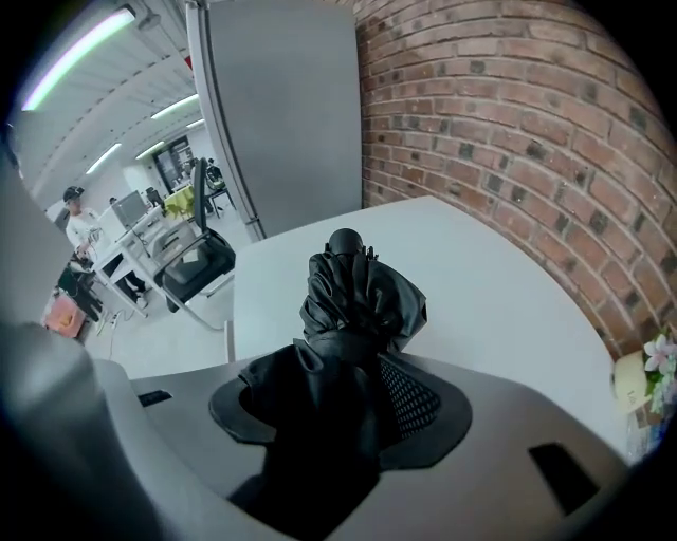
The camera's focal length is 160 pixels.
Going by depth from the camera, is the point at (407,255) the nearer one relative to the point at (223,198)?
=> yes
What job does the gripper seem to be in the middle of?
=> It seems to be handling a black umbrella over a white table.
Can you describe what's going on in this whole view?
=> A wide, rounded view shows a gripper at a white table with a bunched-up black fabric item in front of it. A brick-patterned wall and some flowers are on the right, with a tall grey panel behind the table. On the left is a bright office with desks, a black chair and a person in a cap.
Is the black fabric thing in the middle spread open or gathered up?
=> Gathered up, a bit loosely
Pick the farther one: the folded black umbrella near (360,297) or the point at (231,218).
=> Probably the point at (231,218).
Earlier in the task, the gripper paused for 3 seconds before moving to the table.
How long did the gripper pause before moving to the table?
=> 3 seconds
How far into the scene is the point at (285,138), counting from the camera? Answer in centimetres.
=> Depth: 44 centimeters.
